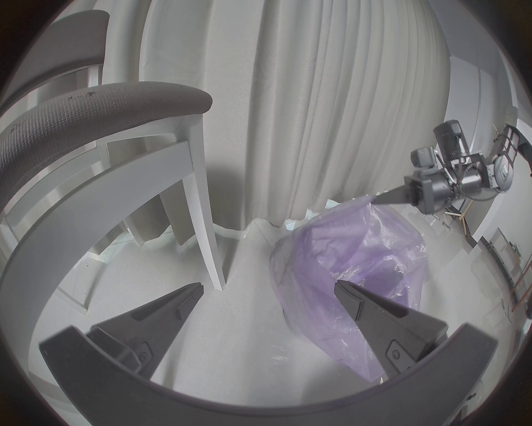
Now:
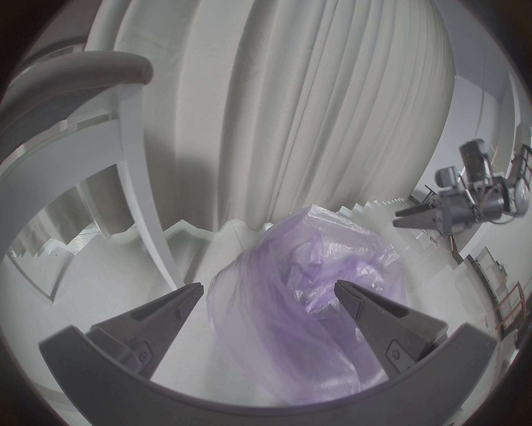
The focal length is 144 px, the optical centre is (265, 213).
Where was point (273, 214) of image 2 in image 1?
[292, 211]
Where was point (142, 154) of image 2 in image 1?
[204, 168]
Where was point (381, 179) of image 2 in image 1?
[389, 168]
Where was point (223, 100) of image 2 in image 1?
[245, 116]
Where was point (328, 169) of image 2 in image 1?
[338, 165]
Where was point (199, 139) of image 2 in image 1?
[226, 150]
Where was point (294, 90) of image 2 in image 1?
[303, 101]
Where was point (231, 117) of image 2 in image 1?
[252, 129]
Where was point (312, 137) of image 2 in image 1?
[321, 139]
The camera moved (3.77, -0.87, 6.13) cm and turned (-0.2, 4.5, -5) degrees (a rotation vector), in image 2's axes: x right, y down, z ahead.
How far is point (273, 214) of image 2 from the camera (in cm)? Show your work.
In image 1: (292, 211)
Lens distortion: small
Corrected for the turn = (292, 211) rotated by (0.2, -4.5, 5) degrees = (281, 212)
Parallax in x = 281 - 273 = 8 px, too small to triangulate
Depth ~ 55.8 cm
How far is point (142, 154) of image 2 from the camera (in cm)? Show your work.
In image 1: (204, 168)
Lens distortion: too large to triangulate
Depth ~ 11.6 cm
